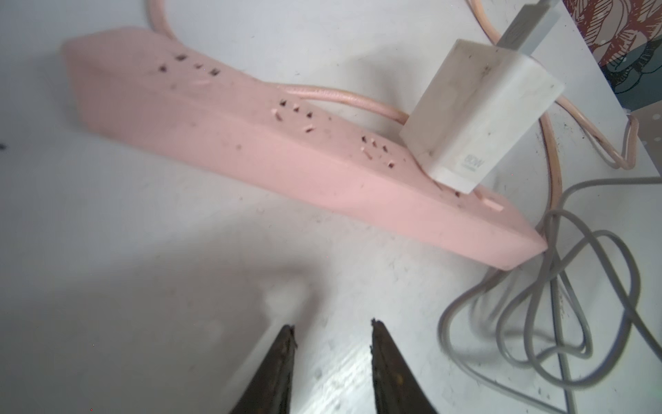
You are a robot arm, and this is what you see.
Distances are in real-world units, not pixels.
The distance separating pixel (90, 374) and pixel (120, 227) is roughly 2.0 in.
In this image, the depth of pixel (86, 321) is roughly 3.4 in.
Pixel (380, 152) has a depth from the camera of 4.5 in.
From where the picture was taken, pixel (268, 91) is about 4.1 in away.
